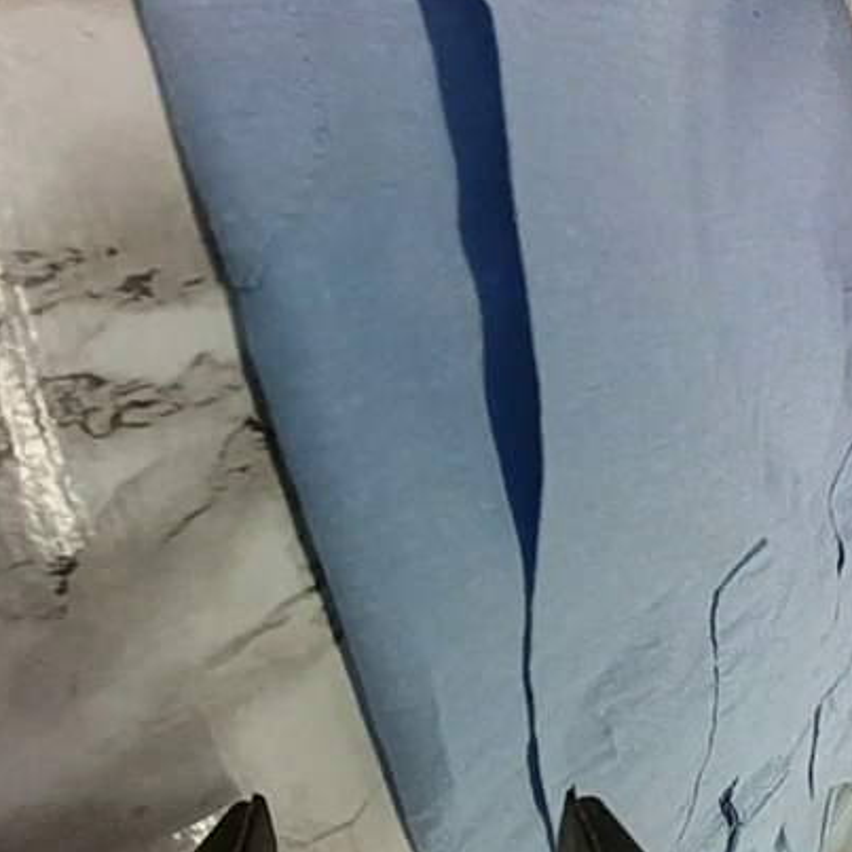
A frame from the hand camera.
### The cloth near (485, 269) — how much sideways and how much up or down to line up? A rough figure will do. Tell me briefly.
About 0.01 m right and 0.07 m up.

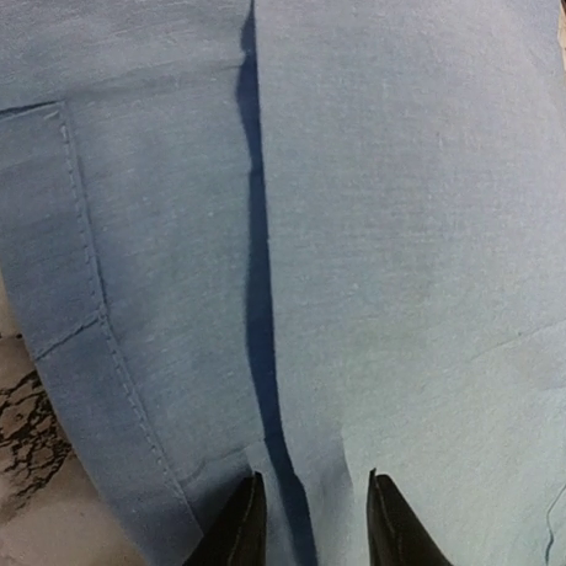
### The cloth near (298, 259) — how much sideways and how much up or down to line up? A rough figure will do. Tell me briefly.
About 0.00 m left and 0.05 m up.

